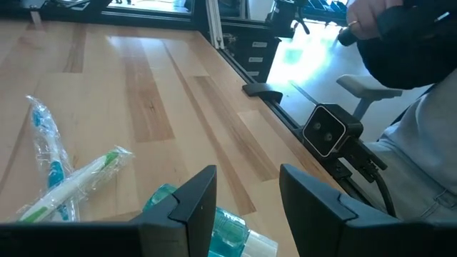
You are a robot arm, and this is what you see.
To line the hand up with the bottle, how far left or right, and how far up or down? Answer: Left by 6 mm / down by 59 mm.
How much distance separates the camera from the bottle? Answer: 144 mm.
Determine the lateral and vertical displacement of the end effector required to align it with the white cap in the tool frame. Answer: Right by 10 mm / down by 62 mm.
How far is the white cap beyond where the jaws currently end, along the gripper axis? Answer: 18 mm.
